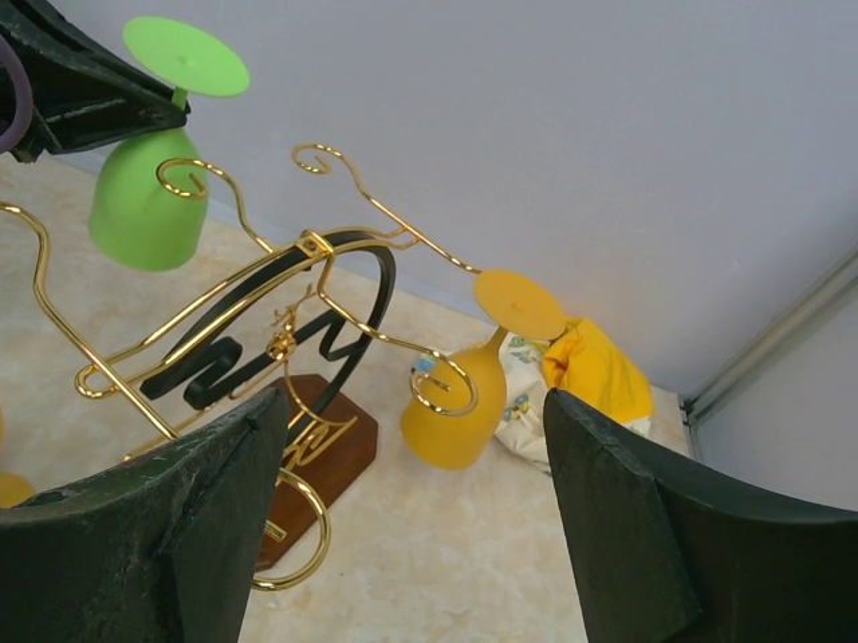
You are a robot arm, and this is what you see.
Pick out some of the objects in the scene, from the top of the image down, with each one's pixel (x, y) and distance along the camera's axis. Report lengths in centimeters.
1. yellow cloth: [583, 362]; 60.4 cm
2. gold metal glass rack: [125, 387]; 22.3 cm
3. white patterned cloth: [520, 429]; 60.1 cm

